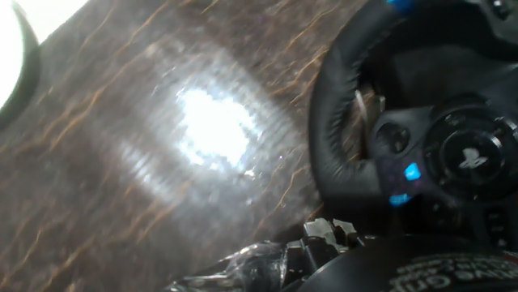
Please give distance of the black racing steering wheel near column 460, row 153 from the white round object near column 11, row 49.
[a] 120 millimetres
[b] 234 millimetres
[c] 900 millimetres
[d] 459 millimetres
d
